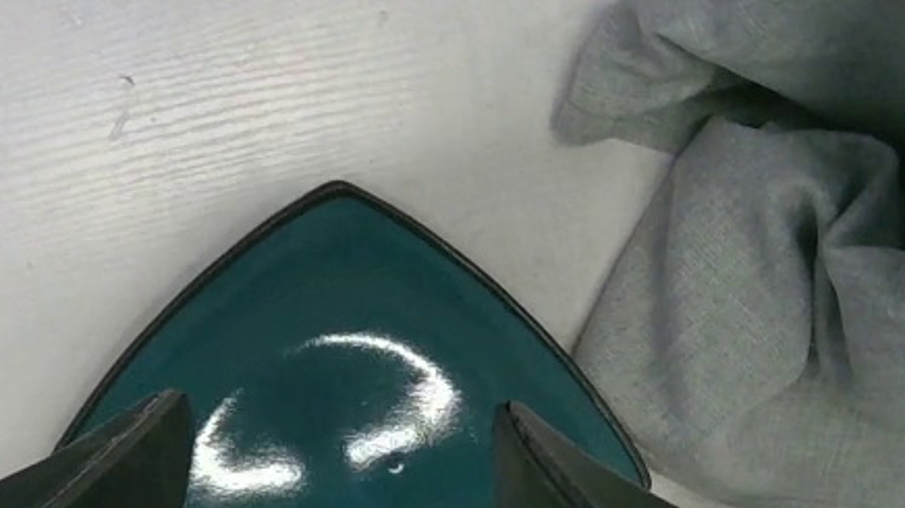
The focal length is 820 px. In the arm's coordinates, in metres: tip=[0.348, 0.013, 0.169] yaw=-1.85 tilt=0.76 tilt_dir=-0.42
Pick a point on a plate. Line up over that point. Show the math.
Plate: pixel (343, 357)
Spot straight below the gripper: (305, 321)
Offset right in the image ≈ 0.014 m
Offset up in the image ≈ -0.013 m
Image right, in the arm's axes = (cos(yaw), sin(yaw)) = (cos(-1.85), sin(-1.85)) = (-0.276, -0.961)
Image up, in the arm's axes = (-sin(yaw), cos(yaw)) = (0.961, -0.276)
Move = offset right · image right + offset up · image up = 0.014 · (-0.276, -0.961) + (-0.013) · (0.961, -0.276) = (-0.016, -0.010) m
Goal = tip + move = (0.348, 0.013) + (-0.016, -0.010) = (0.332, 0.003) m
Length of the move = √((-0.016)² + (-0.010)²) = 0.019 m
Lined up already (within 0.02 m)? 0.019 < 0.02, so yes
